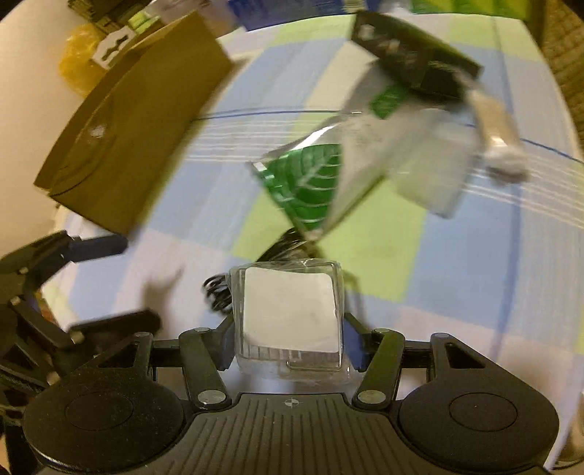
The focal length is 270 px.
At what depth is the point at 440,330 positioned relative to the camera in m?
0.156

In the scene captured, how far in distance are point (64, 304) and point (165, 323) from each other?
295 millimetres

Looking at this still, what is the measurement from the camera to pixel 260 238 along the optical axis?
0.234 metres

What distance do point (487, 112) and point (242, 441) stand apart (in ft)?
0.841

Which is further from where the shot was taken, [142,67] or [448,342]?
[142,67]

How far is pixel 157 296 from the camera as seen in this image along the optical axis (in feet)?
0.846

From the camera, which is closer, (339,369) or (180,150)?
(339,369)

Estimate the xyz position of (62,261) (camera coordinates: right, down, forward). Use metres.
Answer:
(-0.182, 0.007, 0.160)

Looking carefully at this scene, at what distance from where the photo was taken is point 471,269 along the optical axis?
0.160 metres

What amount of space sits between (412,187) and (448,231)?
1.82 inches

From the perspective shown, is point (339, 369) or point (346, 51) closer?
point (339, 369)

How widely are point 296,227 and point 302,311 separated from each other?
89 mm

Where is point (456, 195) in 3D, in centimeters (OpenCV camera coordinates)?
(12.9, -4.4, 18.1)

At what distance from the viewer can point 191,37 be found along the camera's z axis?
29.1cm

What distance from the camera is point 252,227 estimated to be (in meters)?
0.242

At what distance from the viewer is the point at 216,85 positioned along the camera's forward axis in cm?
37.3

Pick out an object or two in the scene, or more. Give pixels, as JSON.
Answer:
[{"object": "clear plastic case", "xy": [289, 314]}]

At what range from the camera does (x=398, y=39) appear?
0.577ft
